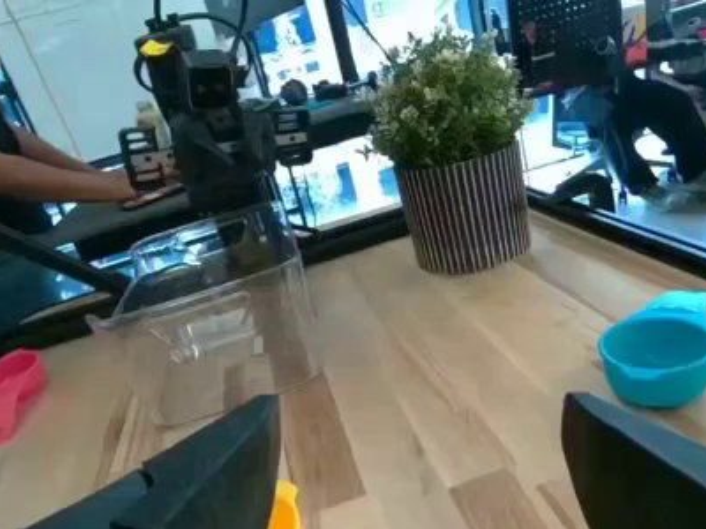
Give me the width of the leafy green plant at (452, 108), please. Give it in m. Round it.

0.14 m

